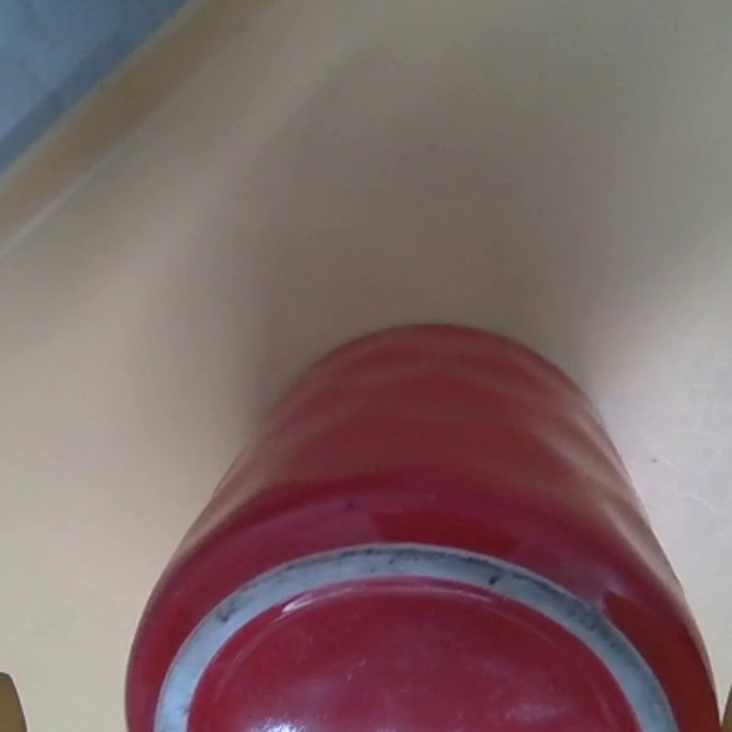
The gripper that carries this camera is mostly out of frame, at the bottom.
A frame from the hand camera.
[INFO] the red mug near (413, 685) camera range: 3 inches
